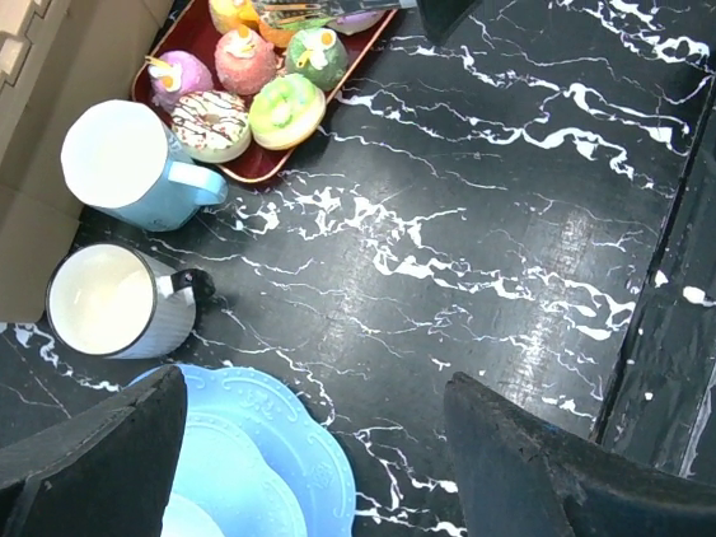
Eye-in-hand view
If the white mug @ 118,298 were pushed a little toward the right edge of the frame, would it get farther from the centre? no
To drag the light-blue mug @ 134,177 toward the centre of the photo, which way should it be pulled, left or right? right
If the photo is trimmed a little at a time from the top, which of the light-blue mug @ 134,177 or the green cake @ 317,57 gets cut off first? the green cake
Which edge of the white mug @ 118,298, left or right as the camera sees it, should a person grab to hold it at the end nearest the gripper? right
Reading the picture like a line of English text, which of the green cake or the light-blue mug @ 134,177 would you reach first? the light-blue mug
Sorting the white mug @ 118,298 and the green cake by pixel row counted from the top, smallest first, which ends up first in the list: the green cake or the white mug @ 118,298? the green cake
